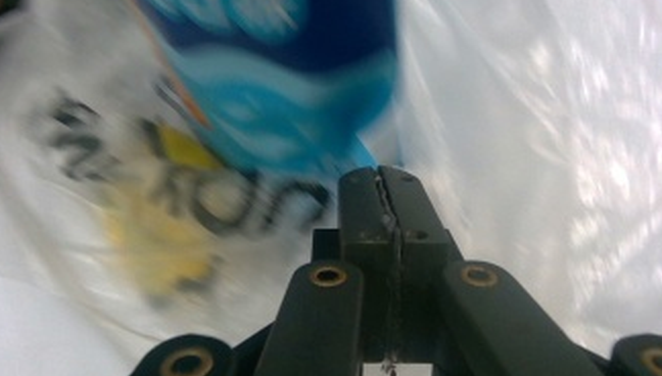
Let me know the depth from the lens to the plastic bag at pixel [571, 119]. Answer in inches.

6.9 inches

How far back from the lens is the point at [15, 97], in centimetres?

25.6 centimetres

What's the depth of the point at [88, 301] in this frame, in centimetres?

17.7 centimetres

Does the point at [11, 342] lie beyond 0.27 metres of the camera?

no

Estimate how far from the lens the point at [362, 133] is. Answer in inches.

4.1 inches

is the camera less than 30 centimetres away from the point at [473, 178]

yes

